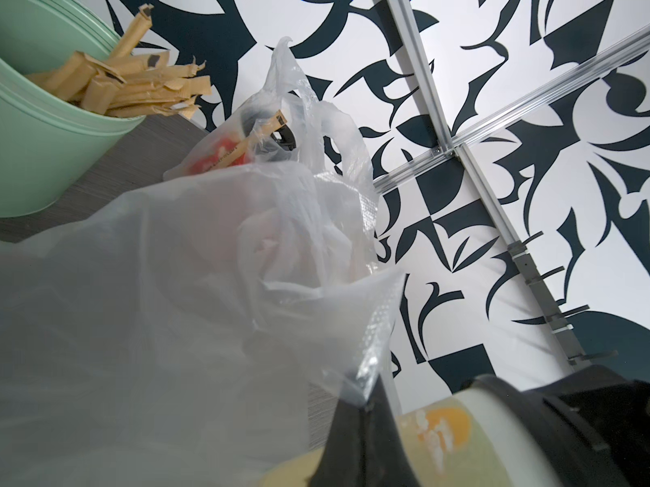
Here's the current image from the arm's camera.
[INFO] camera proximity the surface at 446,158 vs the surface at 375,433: The surface at 375,433.
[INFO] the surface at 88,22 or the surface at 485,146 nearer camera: The surface at 88,22.
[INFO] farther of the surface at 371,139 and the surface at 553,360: The surface at 371,139.
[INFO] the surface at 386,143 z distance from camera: 708 millimeters.
